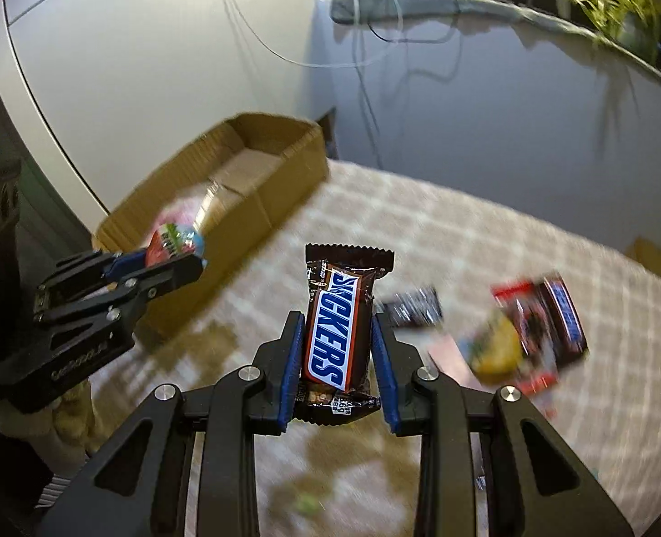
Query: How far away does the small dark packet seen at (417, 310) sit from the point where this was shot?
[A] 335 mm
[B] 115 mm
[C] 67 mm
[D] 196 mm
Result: [D] 196 mm
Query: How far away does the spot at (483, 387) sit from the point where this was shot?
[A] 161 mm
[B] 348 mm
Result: [A] 161 mm
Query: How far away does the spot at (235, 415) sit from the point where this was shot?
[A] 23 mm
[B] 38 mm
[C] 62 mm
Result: [C] 62 mm
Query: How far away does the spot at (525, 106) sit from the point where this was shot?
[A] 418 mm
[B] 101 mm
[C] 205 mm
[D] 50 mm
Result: [A] 418 mm
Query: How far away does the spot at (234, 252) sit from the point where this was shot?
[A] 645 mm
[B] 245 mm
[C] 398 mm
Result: [B] 245 mm
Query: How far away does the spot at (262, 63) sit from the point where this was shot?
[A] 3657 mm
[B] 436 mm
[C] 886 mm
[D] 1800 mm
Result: [B] 436 mm
